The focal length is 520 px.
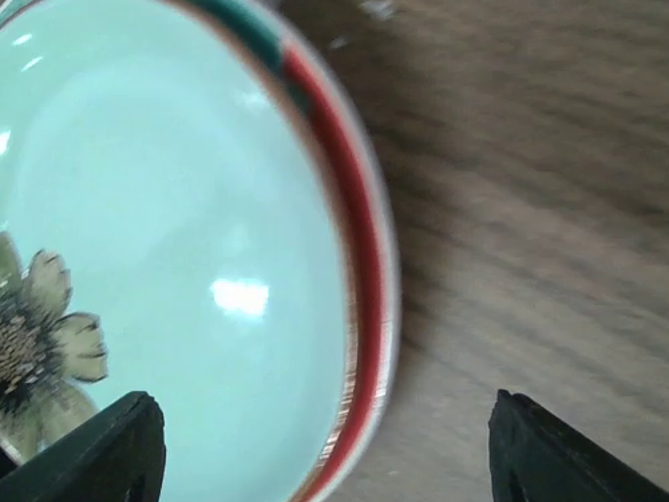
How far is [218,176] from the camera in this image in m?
0.173

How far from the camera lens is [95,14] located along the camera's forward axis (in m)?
0.165

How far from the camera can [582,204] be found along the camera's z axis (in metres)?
0.145

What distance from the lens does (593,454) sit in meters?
0.070

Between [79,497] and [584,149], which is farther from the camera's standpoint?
[584,149]

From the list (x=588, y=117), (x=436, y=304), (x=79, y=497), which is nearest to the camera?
(x=79, y=497)

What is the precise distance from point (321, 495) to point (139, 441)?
0.096 meters

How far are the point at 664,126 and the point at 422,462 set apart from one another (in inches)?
4.96

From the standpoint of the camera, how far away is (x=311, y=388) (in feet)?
0.521

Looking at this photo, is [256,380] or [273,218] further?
[256,380]

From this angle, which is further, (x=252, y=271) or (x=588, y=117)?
(x=252, y=271)

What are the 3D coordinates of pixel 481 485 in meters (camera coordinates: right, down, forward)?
(0.048, 0.076, 0.173)

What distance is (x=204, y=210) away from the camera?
0.178 meters

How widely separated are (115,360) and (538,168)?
0.170m

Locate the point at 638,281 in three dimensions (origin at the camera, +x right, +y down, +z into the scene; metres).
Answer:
(0.082, 0.008, 0.143)

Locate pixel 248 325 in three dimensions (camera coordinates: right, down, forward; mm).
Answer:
(-29, 25, 175)

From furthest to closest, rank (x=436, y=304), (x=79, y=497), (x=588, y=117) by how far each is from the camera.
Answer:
1. (x=436, y=304)
2. (x=588, y=117)
3. (x=79, y=497)

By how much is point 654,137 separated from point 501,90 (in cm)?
4.1

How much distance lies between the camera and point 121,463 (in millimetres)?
76

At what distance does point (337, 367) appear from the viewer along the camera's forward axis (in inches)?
5.83

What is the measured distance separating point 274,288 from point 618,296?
9.9 centimetres

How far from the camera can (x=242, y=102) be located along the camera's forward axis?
0.153m
